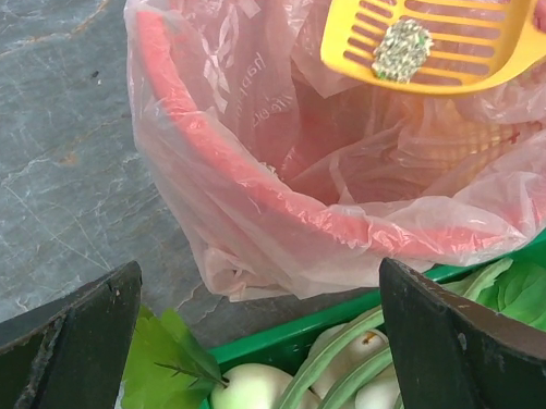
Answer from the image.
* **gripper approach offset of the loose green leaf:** 0.4 inches
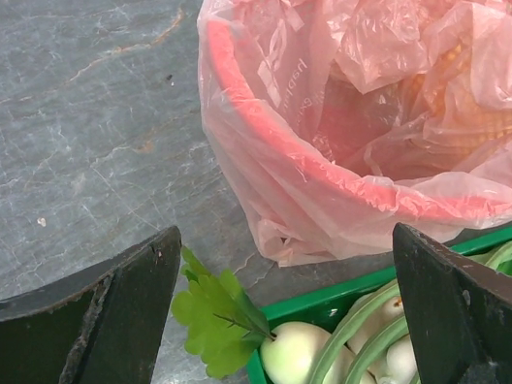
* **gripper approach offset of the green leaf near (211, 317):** 0.6 inches
